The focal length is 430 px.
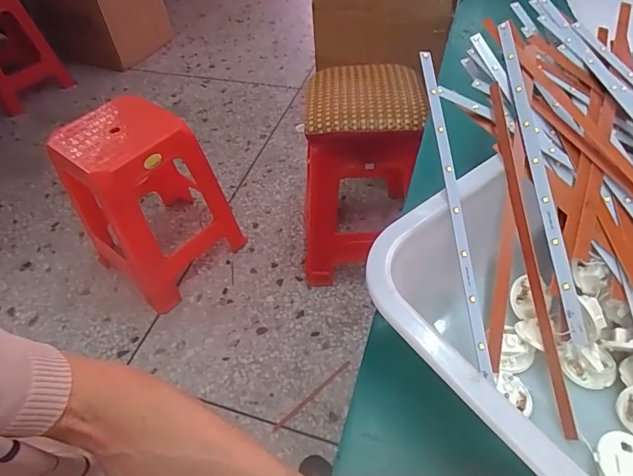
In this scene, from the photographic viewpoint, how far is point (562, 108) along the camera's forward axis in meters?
0.36

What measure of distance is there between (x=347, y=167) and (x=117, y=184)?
1.915ft

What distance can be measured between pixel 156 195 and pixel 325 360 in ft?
2.97

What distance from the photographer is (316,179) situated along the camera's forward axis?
42.55 inches

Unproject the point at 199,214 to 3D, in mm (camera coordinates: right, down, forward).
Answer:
(-425, -84, 1562)

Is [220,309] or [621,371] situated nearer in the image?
[621,371]

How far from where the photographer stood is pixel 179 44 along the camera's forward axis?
2.57 metres

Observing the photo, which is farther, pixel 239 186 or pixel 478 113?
pixel 239 186

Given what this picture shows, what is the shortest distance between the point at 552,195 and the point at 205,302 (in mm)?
1126

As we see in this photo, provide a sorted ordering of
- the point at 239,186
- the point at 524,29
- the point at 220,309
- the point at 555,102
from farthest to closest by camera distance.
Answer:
the point at 239,186, the point at 220,309, the point at 524,29, the point at 555,102

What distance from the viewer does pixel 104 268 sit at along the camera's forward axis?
4.604 feet

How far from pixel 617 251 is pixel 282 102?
6.190 feet

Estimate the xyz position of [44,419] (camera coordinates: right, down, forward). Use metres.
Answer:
(-0.171, 0.114, 0.271)

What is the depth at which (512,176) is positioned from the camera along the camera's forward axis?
34.4 centimetres

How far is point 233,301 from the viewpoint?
1299mm

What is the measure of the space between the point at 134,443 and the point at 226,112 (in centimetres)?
191.0

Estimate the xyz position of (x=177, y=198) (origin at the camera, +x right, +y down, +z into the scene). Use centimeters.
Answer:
(-50.6, -14.3, 157.3)

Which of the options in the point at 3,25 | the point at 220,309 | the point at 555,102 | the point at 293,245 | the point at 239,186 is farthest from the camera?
the point at 3,25

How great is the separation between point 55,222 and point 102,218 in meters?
0.48

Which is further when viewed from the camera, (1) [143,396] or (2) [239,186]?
(2) [239,186]

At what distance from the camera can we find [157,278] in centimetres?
128.8

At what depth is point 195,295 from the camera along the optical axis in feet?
4.34

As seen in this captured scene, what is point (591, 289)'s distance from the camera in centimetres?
32.4
